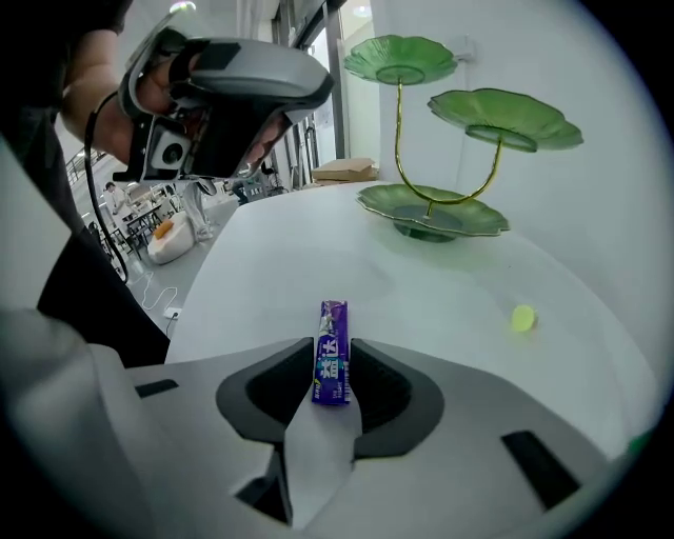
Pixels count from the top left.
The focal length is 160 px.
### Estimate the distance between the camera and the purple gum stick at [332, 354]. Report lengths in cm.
10.4 cm.

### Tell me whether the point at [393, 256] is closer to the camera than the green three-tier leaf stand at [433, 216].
Yes

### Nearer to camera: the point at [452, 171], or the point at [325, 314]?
The point at [325, 314], by the look of it.

